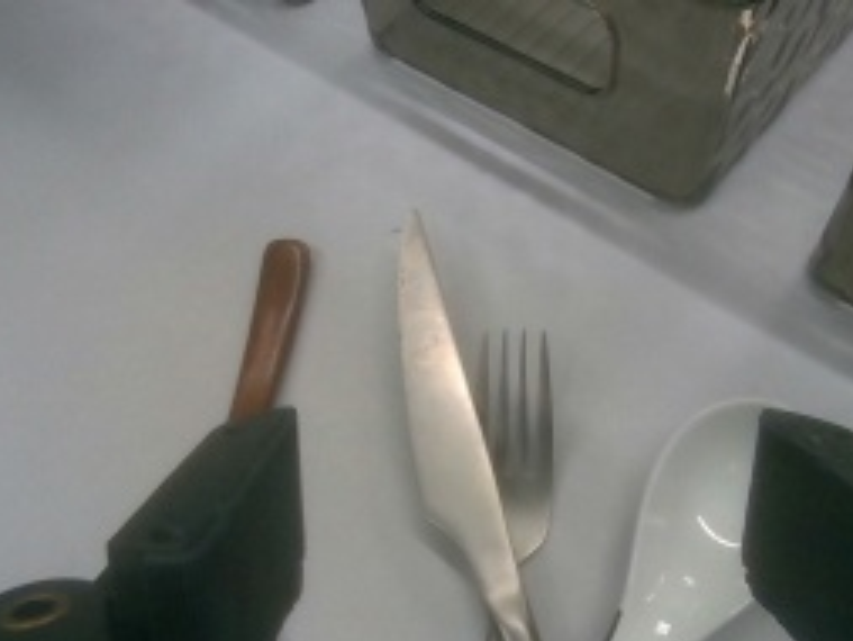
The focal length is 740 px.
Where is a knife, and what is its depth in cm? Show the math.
Pixel: (446, 433)
Edge pixels: (422, 499), (493, 478)
Apparent size = √((493 − 422)² + (499 − 478)²) = 74 px
Actual size ≈ 2.0 cm
Depth = focal length × actual size / apparent size = 740 × 2.0 / 74 = 20.0 cm
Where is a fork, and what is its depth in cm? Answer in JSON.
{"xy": [514, 413], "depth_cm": 21.7}
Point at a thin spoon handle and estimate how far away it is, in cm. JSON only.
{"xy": [288, 251], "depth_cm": 24.3}
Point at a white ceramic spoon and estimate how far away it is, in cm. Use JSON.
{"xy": [682, 598], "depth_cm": 17.8}
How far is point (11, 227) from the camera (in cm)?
27.2
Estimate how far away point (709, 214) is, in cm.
24.1
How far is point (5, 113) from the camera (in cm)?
30.0
